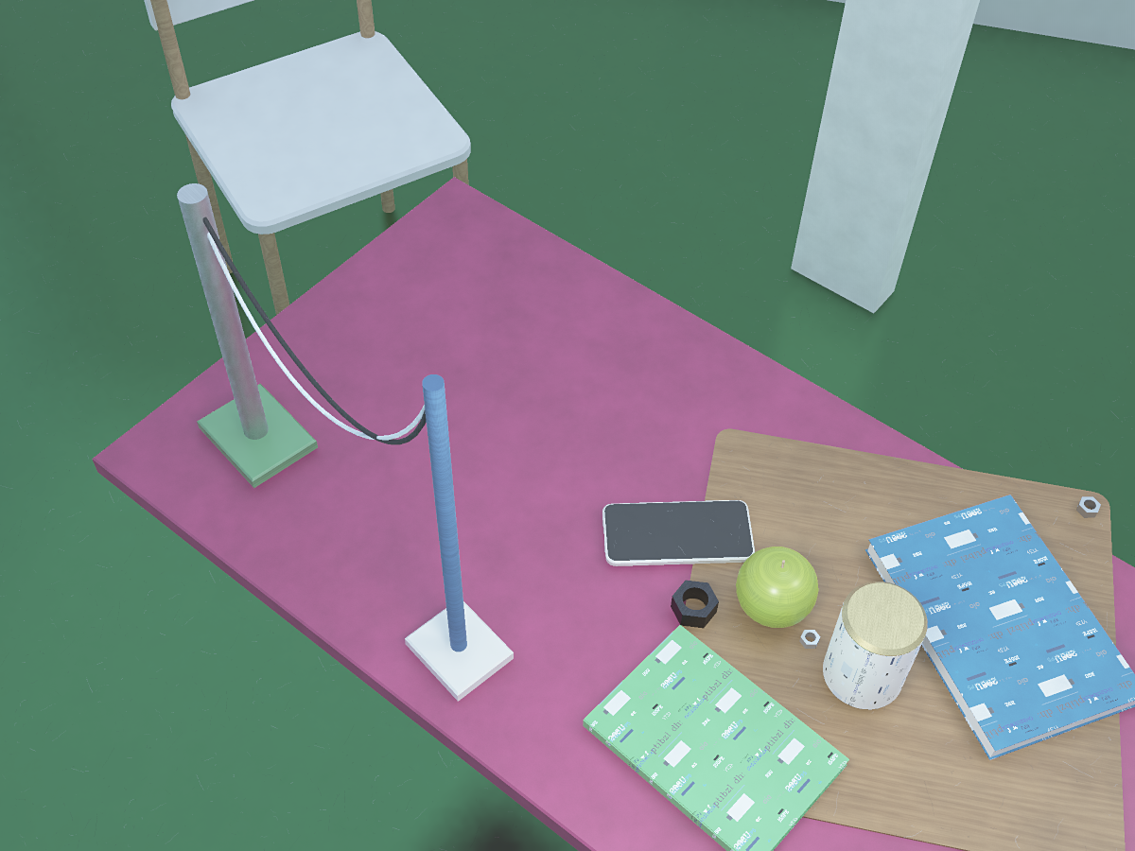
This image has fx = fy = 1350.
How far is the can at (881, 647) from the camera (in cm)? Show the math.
Real size ≈ 7.1 cm
Endpoints: (833, 631), (914, 659)
Apparent size = sqrt((914 - 833)^2 + (659 - 631)^2) = 86 px
Distance from the camera = focal length * real size / apparent size = 1350 * 7.1 / 86 = 111.5 cm
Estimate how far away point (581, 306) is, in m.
1.545
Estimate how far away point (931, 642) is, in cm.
125.9
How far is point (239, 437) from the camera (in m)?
1.403
